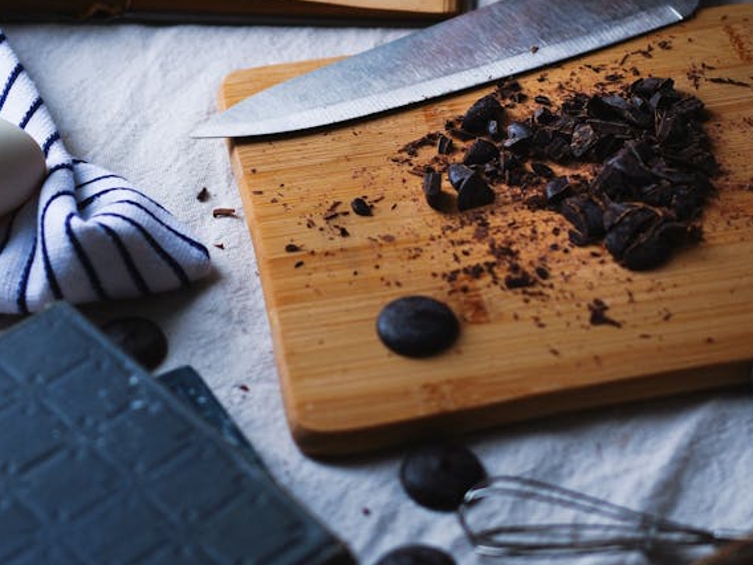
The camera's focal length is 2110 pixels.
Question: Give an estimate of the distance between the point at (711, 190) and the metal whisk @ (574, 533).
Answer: roughly 12.9 cm

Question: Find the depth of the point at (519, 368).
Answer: roughly 61.6 cm

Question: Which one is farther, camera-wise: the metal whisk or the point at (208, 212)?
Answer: the point at (208, 212)

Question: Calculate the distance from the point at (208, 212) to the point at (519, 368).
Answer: roughly 12.6 cm

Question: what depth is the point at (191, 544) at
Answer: roughly 54.1 cm

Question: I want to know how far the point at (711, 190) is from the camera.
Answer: roughly 66.5 cm

